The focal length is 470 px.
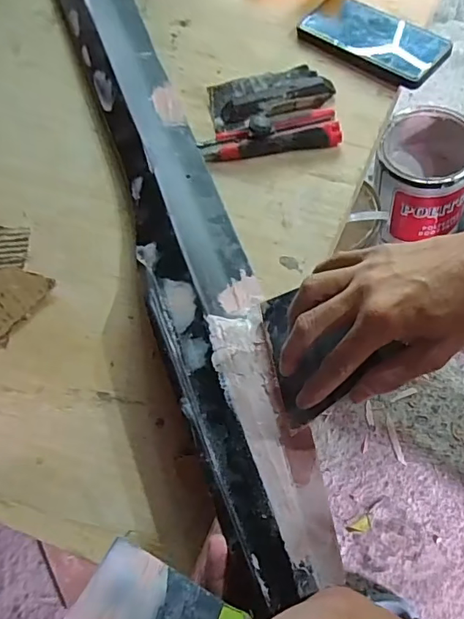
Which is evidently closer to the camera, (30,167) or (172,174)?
(172,174)

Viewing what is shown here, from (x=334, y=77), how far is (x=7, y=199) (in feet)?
1.175

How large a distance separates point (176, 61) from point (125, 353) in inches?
14.27

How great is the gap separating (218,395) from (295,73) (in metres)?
0.381

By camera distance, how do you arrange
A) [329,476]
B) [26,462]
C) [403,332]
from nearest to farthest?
[403,332] < [26,462] < [329,476]

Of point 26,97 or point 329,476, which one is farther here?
point 329,476

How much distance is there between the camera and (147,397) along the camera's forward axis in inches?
15.50

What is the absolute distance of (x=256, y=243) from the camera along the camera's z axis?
17.96 inches

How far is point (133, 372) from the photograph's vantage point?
40.8 cm

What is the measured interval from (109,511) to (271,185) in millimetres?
331

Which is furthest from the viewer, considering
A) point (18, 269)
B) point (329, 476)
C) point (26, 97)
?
point (329, 476)

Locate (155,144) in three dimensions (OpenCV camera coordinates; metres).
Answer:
(-0.067, -0.153, 0.517)

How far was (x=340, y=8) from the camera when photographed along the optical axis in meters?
0.604

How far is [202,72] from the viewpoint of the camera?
59.1cm

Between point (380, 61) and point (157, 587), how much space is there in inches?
21.54

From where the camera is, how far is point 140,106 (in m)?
0.550

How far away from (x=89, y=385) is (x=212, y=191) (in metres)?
0.217

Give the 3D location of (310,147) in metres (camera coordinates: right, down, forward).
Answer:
(0.085, -0.157, 0.503)

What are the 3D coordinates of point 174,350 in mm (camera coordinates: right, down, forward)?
(-42, 36, 387)

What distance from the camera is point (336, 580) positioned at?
0.276 meters

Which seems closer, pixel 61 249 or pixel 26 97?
pixel 61 249

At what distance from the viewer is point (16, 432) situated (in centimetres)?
39.9

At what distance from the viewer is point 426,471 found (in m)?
0.687
